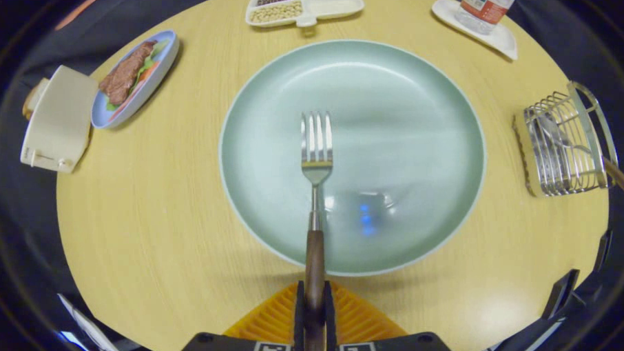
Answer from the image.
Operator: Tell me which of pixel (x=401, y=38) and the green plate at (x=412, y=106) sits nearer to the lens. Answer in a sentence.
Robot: The green plate at (x=412, y=106) is nearer the lens.
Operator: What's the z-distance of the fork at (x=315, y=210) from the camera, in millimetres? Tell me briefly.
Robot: 149mm from the camera.
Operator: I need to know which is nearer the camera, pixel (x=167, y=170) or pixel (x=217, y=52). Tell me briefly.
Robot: Should be pixel (x=167, y=170).
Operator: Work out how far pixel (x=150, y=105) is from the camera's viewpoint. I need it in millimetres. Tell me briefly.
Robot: Maybe 216mm.
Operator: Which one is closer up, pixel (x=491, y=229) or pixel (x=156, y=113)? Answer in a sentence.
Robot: It looks like pixel (x=491, y=229) is nearer.
